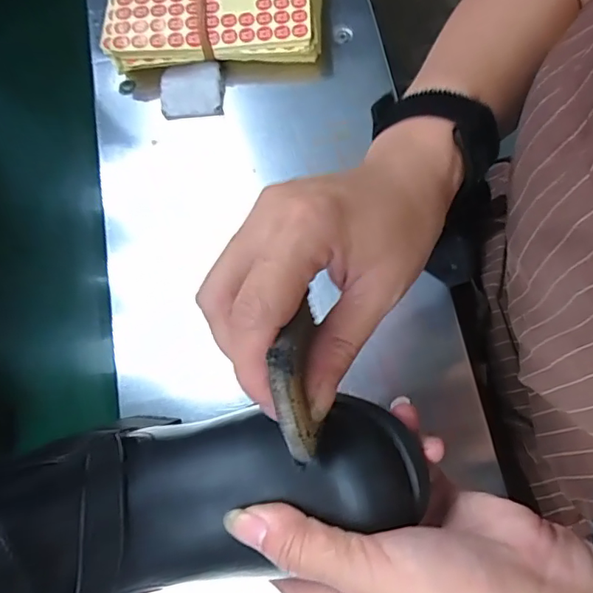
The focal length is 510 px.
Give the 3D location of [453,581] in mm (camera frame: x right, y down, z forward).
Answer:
(54, 98, 164)

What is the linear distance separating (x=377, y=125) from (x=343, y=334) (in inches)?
5.00

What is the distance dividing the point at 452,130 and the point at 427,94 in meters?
0.029

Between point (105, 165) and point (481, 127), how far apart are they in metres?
0.622

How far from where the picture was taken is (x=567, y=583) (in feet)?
0.546

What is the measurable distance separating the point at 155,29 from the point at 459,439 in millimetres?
567

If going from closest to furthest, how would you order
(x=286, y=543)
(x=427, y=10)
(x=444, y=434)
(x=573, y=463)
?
(x=286, y=543), (x=573, y=463), (x=444, y=434), (x=427, y=10)

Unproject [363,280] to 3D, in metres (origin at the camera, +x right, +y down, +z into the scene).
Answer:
(0.029, -0.006, 0.206)

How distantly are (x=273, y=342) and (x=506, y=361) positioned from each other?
0.772 feet

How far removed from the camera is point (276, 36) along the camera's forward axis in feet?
1.359

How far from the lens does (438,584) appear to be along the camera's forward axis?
16.4 centimetres

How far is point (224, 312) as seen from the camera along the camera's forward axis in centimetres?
19.7

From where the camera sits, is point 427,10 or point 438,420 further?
point 427,10

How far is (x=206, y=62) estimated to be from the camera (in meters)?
0.432

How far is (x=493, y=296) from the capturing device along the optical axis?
0.361 meters

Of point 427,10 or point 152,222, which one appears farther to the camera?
point 427,10

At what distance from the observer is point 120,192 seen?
0.769m

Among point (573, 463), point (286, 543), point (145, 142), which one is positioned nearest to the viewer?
point (286, 543)

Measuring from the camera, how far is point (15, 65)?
25.87 inches

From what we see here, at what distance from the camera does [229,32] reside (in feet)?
1.379

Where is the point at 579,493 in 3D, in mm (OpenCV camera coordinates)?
(146, 102, 238)

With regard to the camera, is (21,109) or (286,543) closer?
(286,543)

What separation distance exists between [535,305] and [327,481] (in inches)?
5.38
